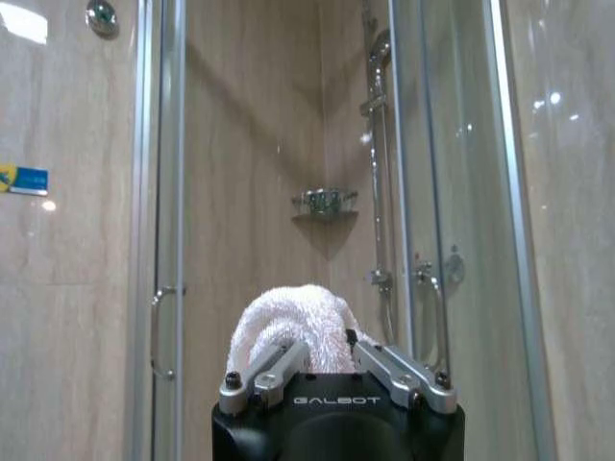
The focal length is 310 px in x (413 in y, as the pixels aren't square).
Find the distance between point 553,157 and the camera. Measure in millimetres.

774 mm

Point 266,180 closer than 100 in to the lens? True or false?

True

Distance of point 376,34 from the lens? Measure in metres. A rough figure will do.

1.33 m

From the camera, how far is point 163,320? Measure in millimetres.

695 mm

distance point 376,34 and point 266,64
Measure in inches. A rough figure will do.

20 in

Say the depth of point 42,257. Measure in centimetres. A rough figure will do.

92 cm

